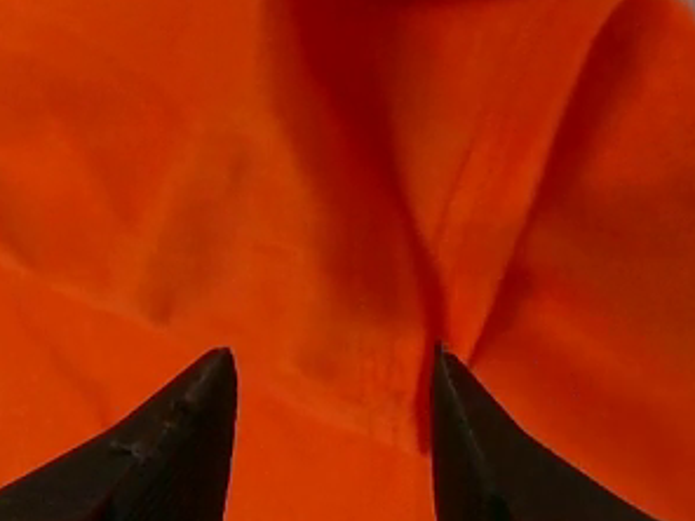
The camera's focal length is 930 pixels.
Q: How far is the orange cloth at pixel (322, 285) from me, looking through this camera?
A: ~20.2 cm
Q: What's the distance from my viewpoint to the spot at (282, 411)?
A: ~24.7 cm
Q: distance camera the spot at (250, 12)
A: ~19.7 cm
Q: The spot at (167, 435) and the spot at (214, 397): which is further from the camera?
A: the spot at (214, 397)
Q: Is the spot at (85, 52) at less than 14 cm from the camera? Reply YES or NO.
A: NO
